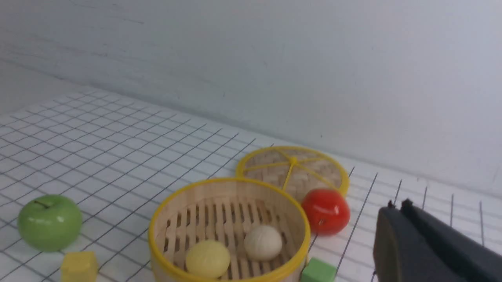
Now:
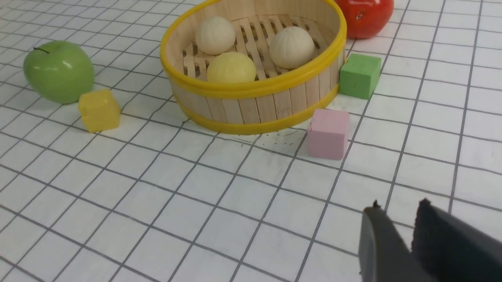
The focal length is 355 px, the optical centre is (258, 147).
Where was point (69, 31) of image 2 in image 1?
[64, 168]
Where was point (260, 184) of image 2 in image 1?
out of view
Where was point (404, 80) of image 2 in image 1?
out of view
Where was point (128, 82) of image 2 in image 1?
[110, 238]
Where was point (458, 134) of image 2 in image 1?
out of view
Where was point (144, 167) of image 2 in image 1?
out of view
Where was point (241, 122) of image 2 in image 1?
out of view
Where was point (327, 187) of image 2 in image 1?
out of view
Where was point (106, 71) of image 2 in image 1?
[91, 222]
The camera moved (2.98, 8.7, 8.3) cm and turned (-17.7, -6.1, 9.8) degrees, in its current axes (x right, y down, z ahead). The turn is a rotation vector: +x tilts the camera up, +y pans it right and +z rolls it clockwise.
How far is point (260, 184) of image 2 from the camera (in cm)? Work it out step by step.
Same point in image 1: out of view, so can't triangulate
Depth ≈ 34.5 cm
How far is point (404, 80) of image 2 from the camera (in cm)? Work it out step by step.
Same point in image 1: out of view, so can't triangulate
Depth ≈ 41.7 cm
